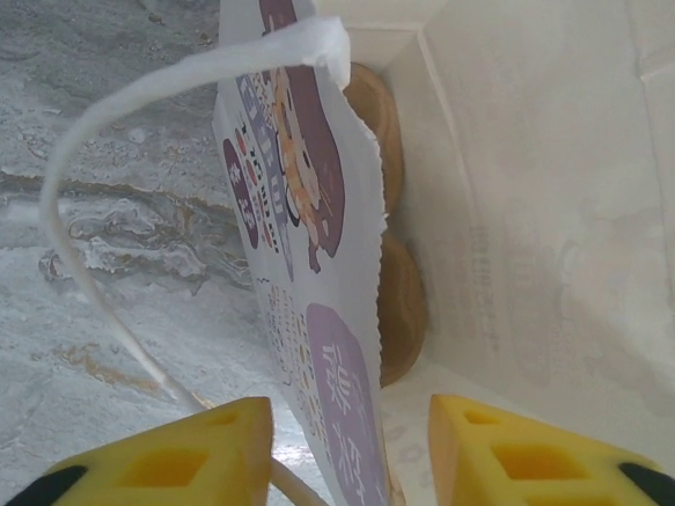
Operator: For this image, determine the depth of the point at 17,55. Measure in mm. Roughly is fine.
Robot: 294 mm
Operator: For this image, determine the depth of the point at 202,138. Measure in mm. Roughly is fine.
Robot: 322 mm
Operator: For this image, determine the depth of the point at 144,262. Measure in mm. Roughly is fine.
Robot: 314 mm
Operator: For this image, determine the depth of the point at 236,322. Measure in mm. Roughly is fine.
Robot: 329 mm
